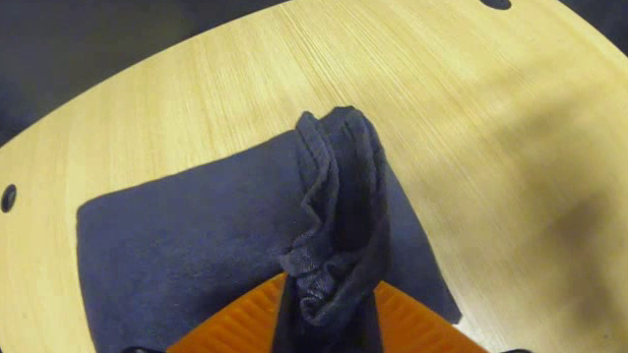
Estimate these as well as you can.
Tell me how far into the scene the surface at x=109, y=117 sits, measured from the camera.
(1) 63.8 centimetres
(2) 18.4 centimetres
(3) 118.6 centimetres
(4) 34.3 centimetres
4
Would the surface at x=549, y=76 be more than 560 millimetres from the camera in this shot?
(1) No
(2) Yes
1
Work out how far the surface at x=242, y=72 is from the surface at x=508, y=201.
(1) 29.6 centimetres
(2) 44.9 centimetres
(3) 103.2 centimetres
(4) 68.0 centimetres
1
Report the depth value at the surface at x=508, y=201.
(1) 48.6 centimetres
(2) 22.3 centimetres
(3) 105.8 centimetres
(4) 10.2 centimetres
2
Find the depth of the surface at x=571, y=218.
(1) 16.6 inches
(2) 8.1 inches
2
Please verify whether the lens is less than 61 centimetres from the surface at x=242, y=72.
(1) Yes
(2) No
1
